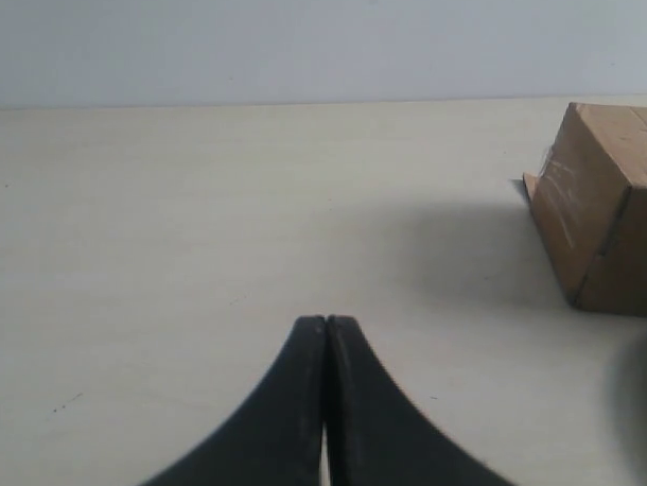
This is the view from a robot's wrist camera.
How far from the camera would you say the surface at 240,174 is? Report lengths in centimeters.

53.1 cm

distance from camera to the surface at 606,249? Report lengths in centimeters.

35.5 cm

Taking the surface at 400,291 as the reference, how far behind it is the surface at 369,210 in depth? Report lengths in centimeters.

8.5 cm

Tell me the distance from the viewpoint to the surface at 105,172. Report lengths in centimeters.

52.9 cm

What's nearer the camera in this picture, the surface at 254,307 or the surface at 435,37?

the surface at 254,307

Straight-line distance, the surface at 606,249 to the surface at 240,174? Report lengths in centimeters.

33.5 cm

